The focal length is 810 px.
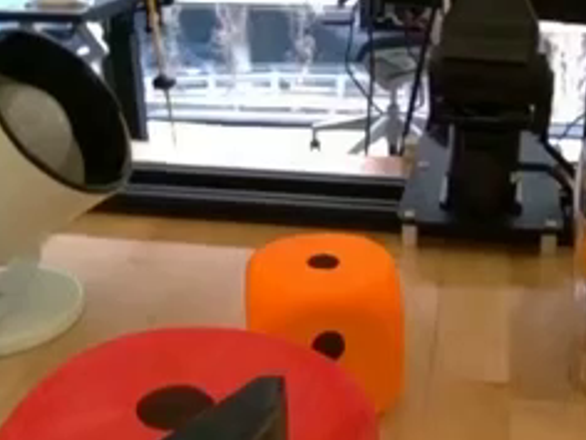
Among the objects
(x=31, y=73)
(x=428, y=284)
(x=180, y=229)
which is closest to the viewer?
(x=31, y=73)

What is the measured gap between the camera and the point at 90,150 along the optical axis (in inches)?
20.17

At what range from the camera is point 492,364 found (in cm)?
47.5

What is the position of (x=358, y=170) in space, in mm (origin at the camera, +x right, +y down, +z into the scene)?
(62, -44, 732)

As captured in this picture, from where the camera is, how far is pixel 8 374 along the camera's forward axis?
1.596 feet

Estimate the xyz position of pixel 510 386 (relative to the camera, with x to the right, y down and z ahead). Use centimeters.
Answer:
(12.7, 9.7, 45.3)

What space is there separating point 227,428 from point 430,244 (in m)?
0.549

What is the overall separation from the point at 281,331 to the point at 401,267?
20.7cm

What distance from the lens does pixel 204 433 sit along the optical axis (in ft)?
0.284

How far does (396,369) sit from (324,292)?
65mm

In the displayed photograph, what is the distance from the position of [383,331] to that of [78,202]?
0.190 meters

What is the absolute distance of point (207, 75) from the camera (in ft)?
10.530

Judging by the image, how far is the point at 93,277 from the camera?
1.944 ft

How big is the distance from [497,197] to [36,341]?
0.351m

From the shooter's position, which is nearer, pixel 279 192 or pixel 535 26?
pixel 535 26

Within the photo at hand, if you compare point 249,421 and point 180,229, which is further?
point 180,229

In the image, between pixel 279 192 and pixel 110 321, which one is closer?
pixel 110 321

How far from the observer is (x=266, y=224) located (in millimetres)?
668

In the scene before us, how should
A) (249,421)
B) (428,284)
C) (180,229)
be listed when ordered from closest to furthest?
1. (249,421)
2. (428,284)
3. (180,229)

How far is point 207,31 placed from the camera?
10.343ft

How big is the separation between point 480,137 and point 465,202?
0.052 m

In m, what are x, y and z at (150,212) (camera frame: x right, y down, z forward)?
(-0.117, -0.005, 0.690)

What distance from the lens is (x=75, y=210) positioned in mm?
482
